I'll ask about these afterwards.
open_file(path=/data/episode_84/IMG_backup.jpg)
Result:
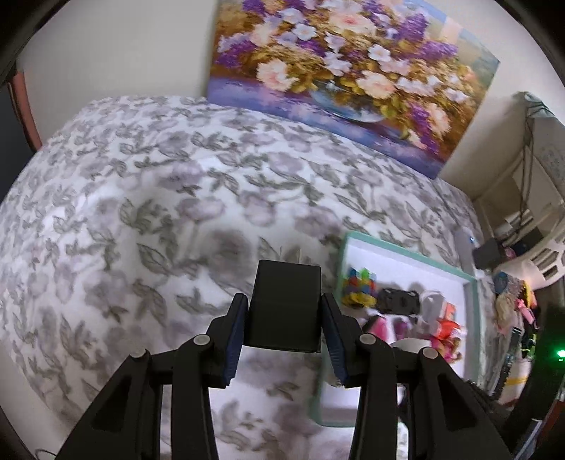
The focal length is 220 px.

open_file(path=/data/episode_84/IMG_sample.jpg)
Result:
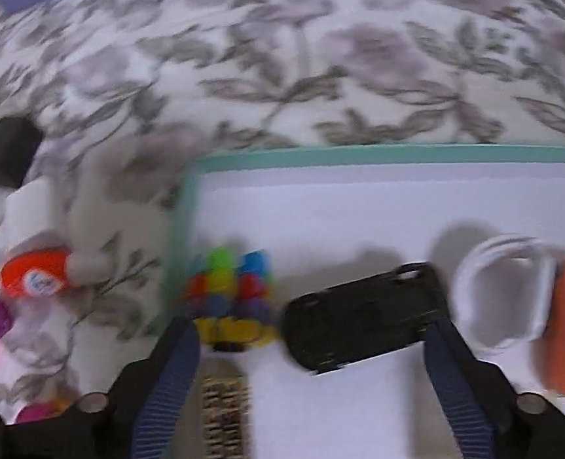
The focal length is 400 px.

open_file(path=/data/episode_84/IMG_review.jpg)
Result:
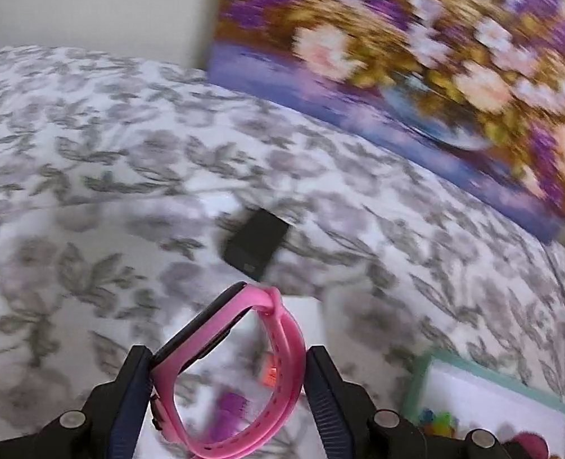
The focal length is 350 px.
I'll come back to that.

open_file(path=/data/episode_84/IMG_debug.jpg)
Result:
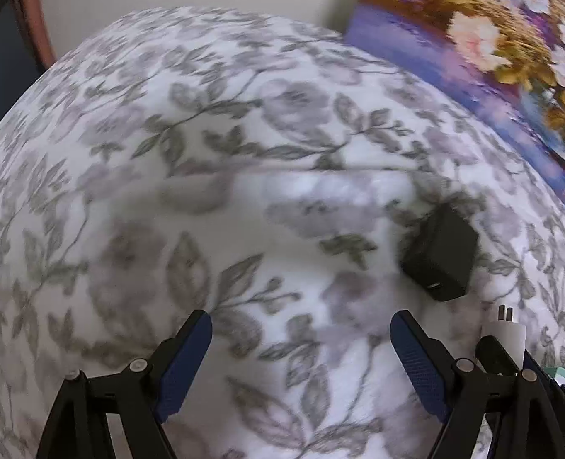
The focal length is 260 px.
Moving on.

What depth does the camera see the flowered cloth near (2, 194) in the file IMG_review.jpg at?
It's roughly 27.2 centimeters from the lens.
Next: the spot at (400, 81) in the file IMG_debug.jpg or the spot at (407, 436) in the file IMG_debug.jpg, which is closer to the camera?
The nearer one is the spot at (407, 436) in the file IMG_debug.jpg.
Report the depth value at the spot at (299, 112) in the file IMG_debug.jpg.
19.6 centimeters or so.
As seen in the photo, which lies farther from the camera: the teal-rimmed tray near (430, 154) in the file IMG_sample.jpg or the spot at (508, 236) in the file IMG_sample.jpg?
The teal-rimmed tray near (430, 154) in the file IMG_sample.jpg is the more distant one.
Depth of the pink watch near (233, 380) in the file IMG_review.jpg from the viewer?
About 23.2 centimeters from the camera.
